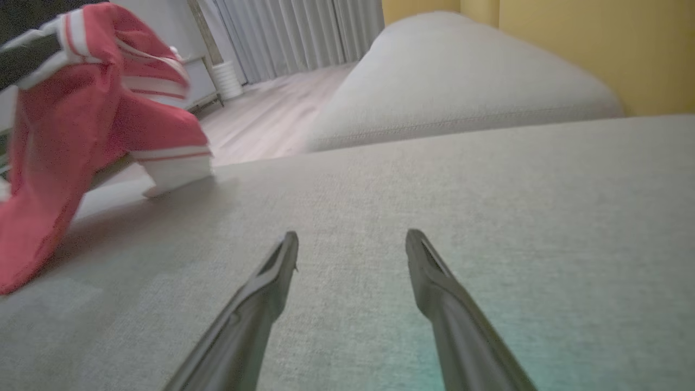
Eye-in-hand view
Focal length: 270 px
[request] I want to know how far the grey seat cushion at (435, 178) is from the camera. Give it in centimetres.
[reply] 22.3cm
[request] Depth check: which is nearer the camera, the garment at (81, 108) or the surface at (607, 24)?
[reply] the garment at (81, 108)
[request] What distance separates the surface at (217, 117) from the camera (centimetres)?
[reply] 239.8cm
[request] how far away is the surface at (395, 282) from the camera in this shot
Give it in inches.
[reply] 5.9in
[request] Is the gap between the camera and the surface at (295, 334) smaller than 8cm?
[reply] no
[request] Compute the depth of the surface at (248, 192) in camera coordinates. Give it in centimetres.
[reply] 27.8cm
